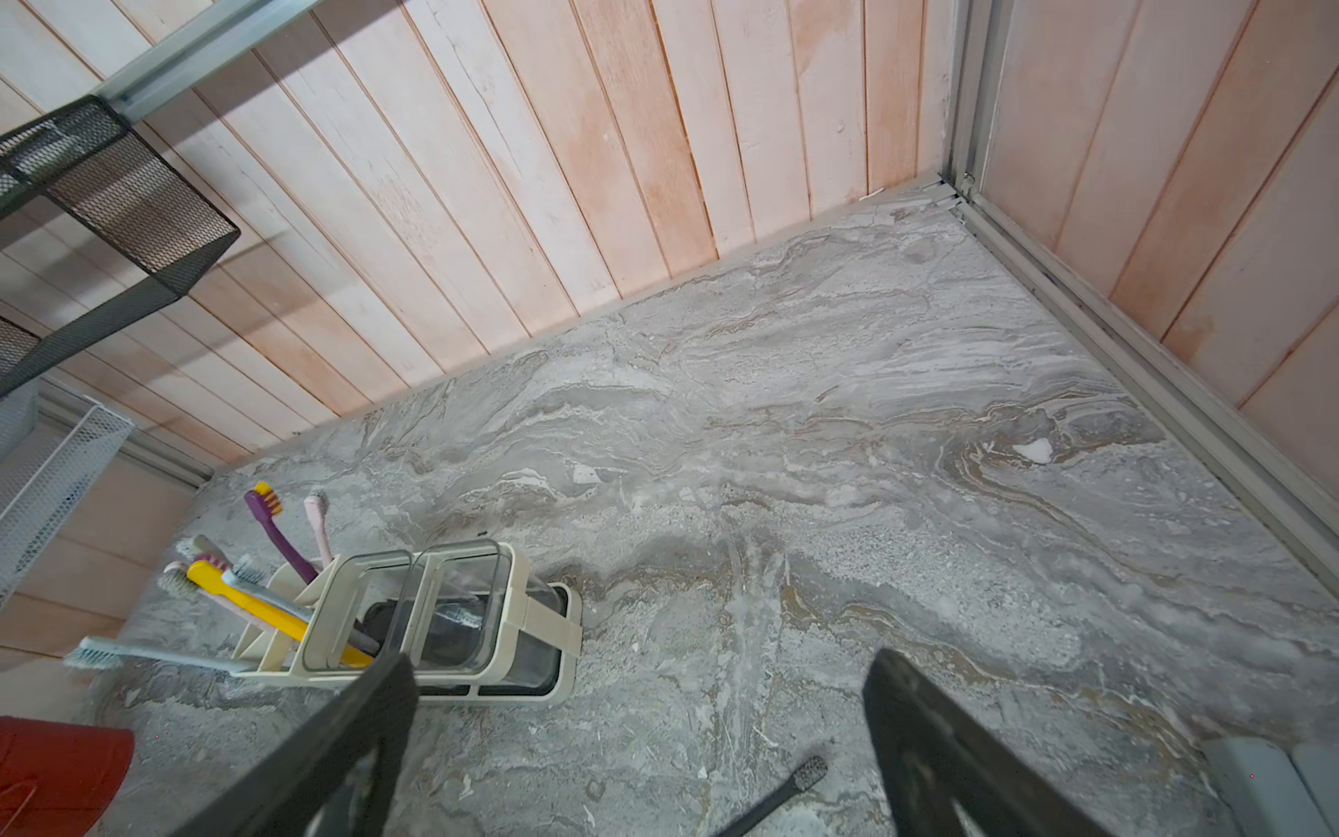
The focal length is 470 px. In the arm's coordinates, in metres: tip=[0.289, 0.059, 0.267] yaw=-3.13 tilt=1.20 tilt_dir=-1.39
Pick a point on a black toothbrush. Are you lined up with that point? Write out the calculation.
Black toothbrush: pixel (811, 771)
Where the gripper would land if lowered straight down: (810, 782)
Gap right in the image: about 0.001 m
Gap up in the image: about 0.004 m
Image right, in the arm's axes = (cos(yaw), sin(yaw)) = (cos(-3.13), sin(-3.13)) = (-1.000, -0.012)
Image up, in the arm's axes = (-sin(yaw), cos(yaw)) = (0.012, -1.000)
Move = gap right * image right + gap up * image up = 0.001 * (-1.000, -0.012) + 0.004 * (0.012, -1.000) = (-0.001, -0.004) m
Target = tip + move = (0.289, 0.059) + (-0.001, -0.004) = (0.288, 0.055) m
Distance to move = sqrt((-0.001)^2 + (-0.004)^2) = 0.004 m
Lined up (within 0.02 m)? 0.004 < 0.02, so yes
